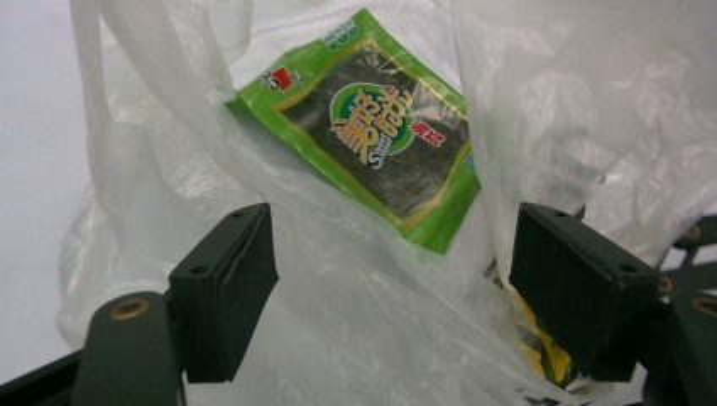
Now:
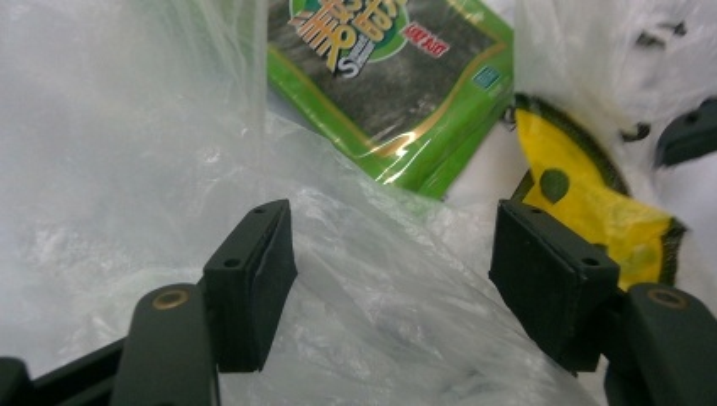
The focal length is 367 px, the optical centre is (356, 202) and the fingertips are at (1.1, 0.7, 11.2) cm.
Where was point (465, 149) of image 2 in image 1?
[460, 215]
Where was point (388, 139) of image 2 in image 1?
[408, 214]
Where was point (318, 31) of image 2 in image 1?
[352, 133]
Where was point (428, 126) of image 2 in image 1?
[435, 202]
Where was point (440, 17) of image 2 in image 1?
[436, 114]
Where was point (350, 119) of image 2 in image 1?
[381, 201]
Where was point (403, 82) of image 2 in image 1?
[414, 168]
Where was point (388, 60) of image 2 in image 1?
[402, 151]
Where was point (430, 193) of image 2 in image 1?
[436, 250]
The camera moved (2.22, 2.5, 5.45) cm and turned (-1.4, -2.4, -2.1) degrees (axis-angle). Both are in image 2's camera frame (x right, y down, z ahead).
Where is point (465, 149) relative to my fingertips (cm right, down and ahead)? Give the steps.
Match in image 1: (460, 215)
Lens distortion: small
With the camera's turn undone = (460, 215) rotated by (1.4, 2.4, 2.1) degrees = (476, 210)
Shift in y = 210 - 149 = 61 px
Pixels from centre = 210 - 202 = 8 px
Depth = (focal length × move down - pixels from centre × move ahead) / shift = (367 × 2.5 - 8 × 5.45) / 61 = (917.5 - 43.6) / 61 = 873.9 / 61 = 14.3 cm
Right of the camera = (x - centre x) × depth / focal length = (465 - 356) × 14.3 / 367 = 4.2 cm
Down from the camera = (y - centre y) × depth / focal length = (149 - 202) × 14.3 / 367 = -2.1 cm
Offset = (right, down, depth) - fingertips = (4.2, -2.1, 14.3) - (1.1, 0.7, 11.2) = (3.1, -2.8, 3.1) cm
Between the fingers? no
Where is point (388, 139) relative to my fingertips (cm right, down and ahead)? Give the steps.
Match in image 1: (408, 214)
Lens distortion: small
With the camera's turn undone = (408, 214) rotated by (1.4, 2.4, 2.1) degrees = (423, 207)
Shift in y = 207 - 139 = 68 px
Pixels from centre = 207 - 202 = 5 px
Depth = (focal length × move down - pixels from centre × move ahead) / shift = (367 × 2.5 - 5 × 5.45) / 68 = (917.5 - 27.25) / 68 = 890.25 / 68 = 13.1 cm
Right of the camera = (x - centre x) × depth / focal length = (388 - 356) × 13.1 / 367 = 1.1 cm
Down from the camera = (y - centre y) × depth / focal length = (139 - 202) × 13.1 / 367 = -2.2 cm
Offset = (right, down, depth) - fingertips = (1.1, -2.2, 13.1) - (1.1, 0.7, 11.2) = (0.0, -2.9, 1.9) cm
Between the fingers? no
